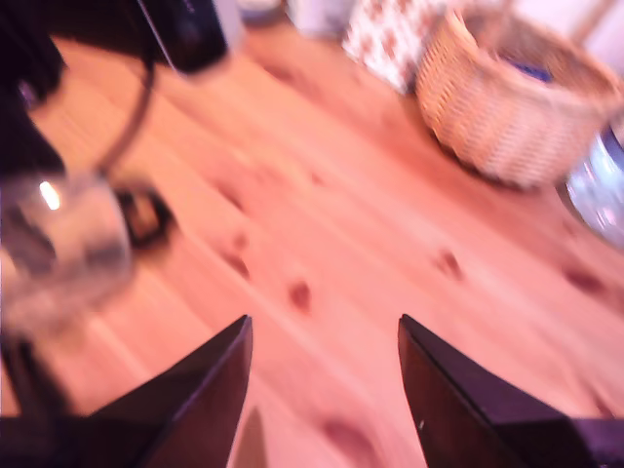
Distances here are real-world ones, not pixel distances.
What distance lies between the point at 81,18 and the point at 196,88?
336mm

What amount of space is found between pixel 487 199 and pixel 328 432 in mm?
315

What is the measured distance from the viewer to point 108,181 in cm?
36.9

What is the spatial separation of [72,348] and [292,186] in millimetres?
225

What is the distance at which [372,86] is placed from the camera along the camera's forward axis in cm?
58.6

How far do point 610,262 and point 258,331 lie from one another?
377 millimetres

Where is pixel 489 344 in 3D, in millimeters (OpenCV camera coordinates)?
(136, 86, 353)

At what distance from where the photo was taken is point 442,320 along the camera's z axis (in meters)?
0.36

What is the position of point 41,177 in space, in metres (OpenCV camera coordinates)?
(-0.071, -0.015, 0.114)

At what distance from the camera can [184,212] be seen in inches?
14.43

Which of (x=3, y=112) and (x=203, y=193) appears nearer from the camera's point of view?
(x=3, y=112)

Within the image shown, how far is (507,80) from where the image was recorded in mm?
420

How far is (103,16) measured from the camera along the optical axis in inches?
6.46

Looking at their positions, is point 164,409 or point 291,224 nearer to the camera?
point 164,409

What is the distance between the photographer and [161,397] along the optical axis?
0.09 m

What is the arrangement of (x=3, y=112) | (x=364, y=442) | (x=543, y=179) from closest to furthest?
1. (x=3, y=112)
2. (x=364, y=442)
3. (x=543, y=179)

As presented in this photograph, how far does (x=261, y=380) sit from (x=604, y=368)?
0.929 ft

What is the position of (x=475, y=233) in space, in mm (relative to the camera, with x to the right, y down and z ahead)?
(155, -3, 437)

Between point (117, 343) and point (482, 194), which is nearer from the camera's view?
point (117, 343)

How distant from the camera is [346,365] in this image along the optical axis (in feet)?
1.02

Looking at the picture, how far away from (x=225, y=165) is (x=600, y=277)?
383 mm

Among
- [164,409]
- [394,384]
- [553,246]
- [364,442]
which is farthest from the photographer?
[553,246]

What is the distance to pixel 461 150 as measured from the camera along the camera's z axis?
493mm
